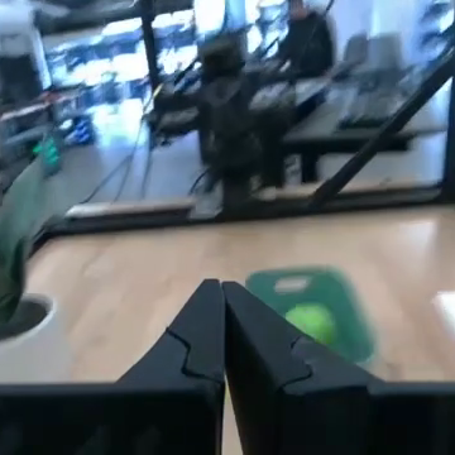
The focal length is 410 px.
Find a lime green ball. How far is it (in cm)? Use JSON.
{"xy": [309, 316], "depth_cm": 38.4}
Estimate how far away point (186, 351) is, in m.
0.067
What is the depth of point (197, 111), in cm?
55.2
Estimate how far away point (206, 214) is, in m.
0.748
